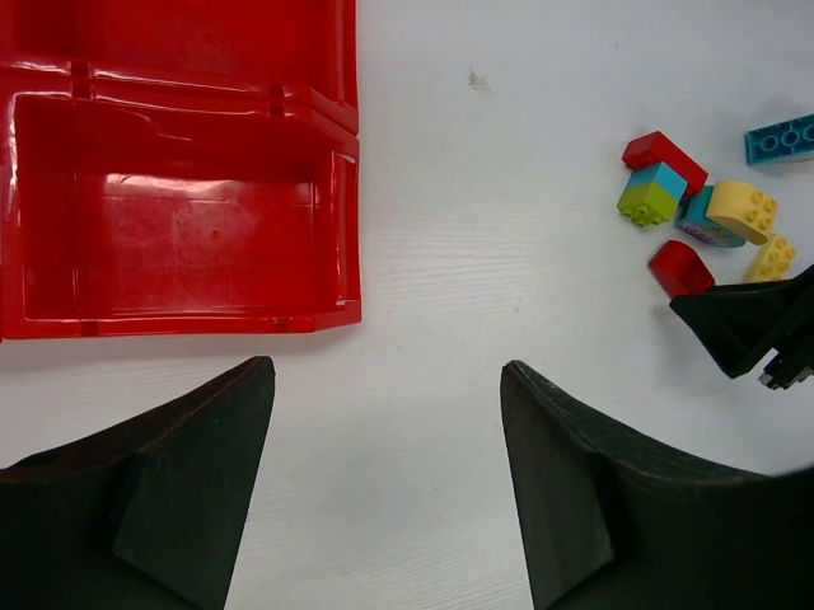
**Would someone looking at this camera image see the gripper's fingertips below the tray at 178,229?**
Yes.

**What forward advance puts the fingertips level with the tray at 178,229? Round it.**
15 cm.

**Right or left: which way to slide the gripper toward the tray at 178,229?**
Hmm, left.

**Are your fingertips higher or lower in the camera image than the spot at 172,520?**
In the camera image, the fingertips appear higher than the spot at 172,520.

